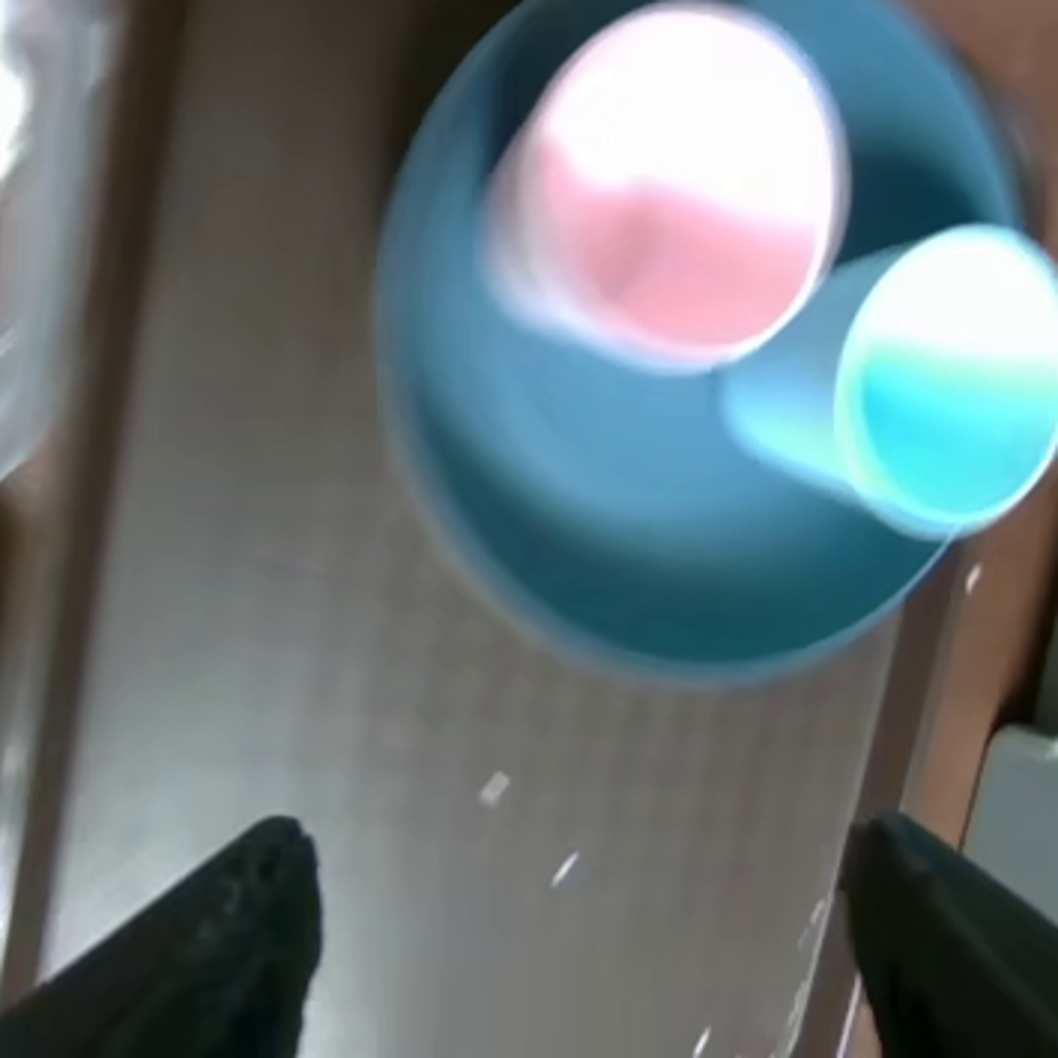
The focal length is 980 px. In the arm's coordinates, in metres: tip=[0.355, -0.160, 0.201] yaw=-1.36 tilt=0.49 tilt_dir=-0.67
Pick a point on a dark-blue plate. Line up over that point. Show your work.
Dark-blue plate: at (676, 563)
Where the gripper would land: (303, 535)
Error right in the picture ≈ 0.116 m
Error up in the picture ≈ -0.014 m
Picture right, in the arm's axes = (cos(yaw), sin(yaw)) = (cos(-1.36), sin(-1.36)) = (0.209, -0.978)
Picture up, in the arm's axes = (-sin(yaw), cos(yaw)) = (0.978, 0.209)
Move = error right · picture right + error up · picture up = 0.116 · (0.209, -0.978) + (-0.014) · (0.978, 0.209) = (0.011, -0.116) m
New position = tip + move = (0.355, -0.160) + (0.011, -0.116) = (0.366, -0.276) m
Length of the move = √(0.011² + (-0.116)²) = 0.117 m
Lined up before the move (within 0.02 m)? 0.117 ≥ 0.02, so no
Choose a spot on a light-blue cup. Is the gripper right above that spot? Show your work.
Light-blue cup: at (904, 398)
Where the gripper would land: (303, 535)
Error right in the picture ≈ 0.170 m
Error up in the picture ≈ 0.040 m
Picture right, in the arm's axes = (cos(yaw), sin(yaw)) = (cos(-1.36), sin(-1.36)) = (0.209, -0.978)
Picture up, in the arm's axes = (-sin(yaw), cos(yaw)) = (0.978, 0.209)
Move = error right · picture right + error up · picture up = 0.170 · (0.209, -0.978) + 0.040 · (0.978, 0.209) = (0.075, -0.158) m
New position = tip + move = (0.355, -0.160) + (0.075, -0.158) = (0.430, -0.318) m
Length of the move = √(0.075² + (-0.158)²) = 0.175 m
Lined up (within 0.02 m)? 0.175 ≥ 0.02, so no
